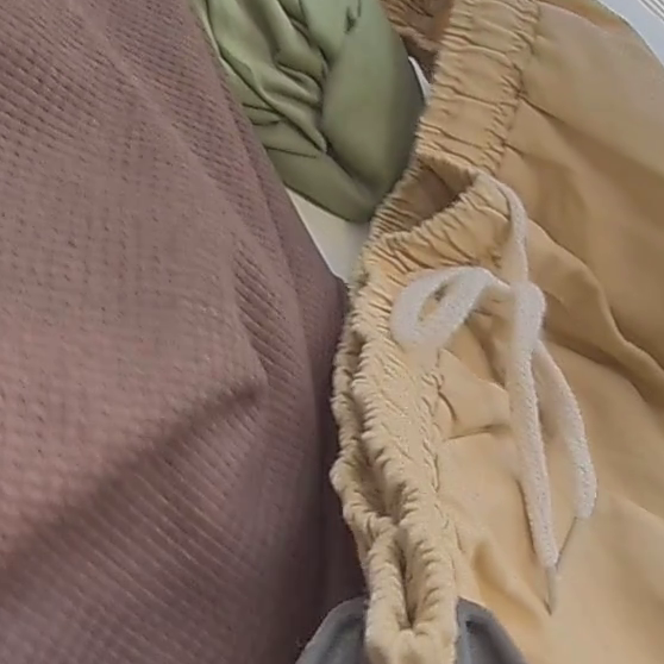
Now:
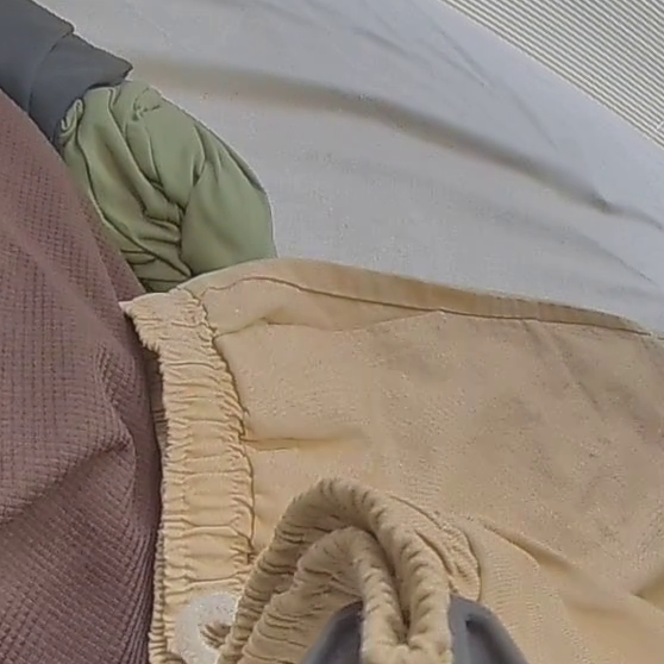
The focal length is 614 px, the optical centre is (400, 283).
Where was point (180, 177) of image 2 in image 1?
[330, 20]
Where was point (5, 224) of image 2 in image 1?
[91, 24]
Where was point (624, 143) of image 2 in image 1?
out of view
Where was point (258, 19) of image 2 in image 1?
out of view
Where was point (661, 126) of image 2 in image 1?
out of view
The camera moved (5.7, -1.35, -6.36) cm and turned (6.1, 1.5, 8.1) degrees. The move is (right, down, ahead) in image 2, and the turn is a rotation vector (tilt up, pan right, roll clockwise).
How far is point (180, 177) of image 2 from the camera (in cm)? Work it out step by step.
Same point in image 1: (330, 20)
Lens distortion: too large to triangulate
Estimated depth ≈ 26.2 cm
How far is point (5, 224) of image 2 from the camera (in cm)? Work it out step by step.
Same point in image 1: (91, 24)
Lens distortion: too large to triangulate
Estimated depth ≈ 18.6 cm
